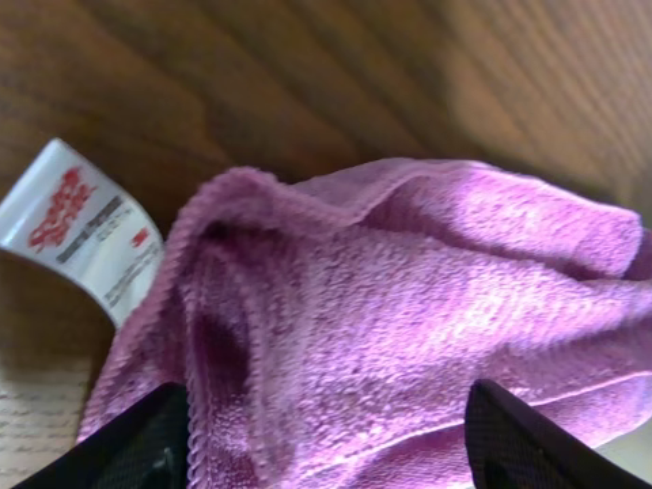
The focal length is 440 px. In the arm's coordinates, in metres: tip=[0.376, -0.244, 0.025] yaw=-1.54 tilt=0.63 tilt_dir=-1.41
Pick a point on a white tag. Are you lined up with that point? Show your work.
White tag: at (67, 222)
Where the gripper would land if lowered straight down: (275, 361)
Gap right in the picture: about -0.037 m
Gap up in the picture: about 0.038 m
Picture right, in the arm's axes = (cos(yaw), sin(yaw)) = (cos(-1.54), sin(-1.54)) = (0.031, -1.000)
Picture up, in the arm's axes = (-sin(yaw), cos(yaw)) = (1.000, 0.031)
Move = gap right * picture right + gap up * picture up = -0.037 * (0.031, -1.000) + 0.038 * (1.000, 0.031) = (0.037, 0.038) m
Target = tip + move = (0.376, -0.244) + (0.037, 0.038) = (0.413, -0.206) m
Length of the move = sqrt(0.037^2 + 0.038^2) = 0.053 m
Lined up (within 0.02 m)? 0.053 >= 0.02, so no
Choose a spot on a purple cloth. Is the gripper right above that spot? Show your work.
Purple cloth: at (336, 287)
Where the gripper would land if lowered straight down: (275, 361)
Gap right in the picture: about 0.020 m
Gap up in the picture: about 0.013 m
Picture right, in the arm's axes = (cos(yaw), sin(yaw)) = (cos(-1.54), sin(-1.54)) = (0.031, -1.000)
Picture up, in the arm's axes = (-sin(yaw), cos(yaw)) = (1.000, 0.031)
Move = gap right * picture right + gap up * picture up = 0.020 * (0.031, -1.000) + 0.013 * (1.000, 0.031) = (0.014, -0.020) m
Target = tip + move = (0.376, -0.244) + (0.014, -0.020) = (0.390, -0.264) m
Length of the move = sqrt(0.014^2 + (-0.020)^2) = 0.024 m
Lined up (within 0.02 m)? 0.024 >= 0.02, so no
